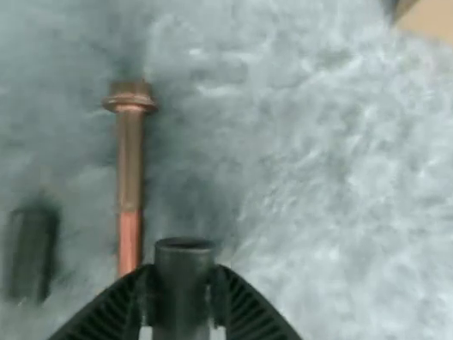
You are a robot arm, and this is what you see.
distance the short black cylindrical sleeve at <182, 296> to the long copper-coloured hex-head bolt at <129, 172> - 5.9 cm.
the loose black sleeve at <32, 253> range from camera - 15.4 cm.
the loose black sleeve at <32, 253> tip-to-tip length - 4.0 cm.
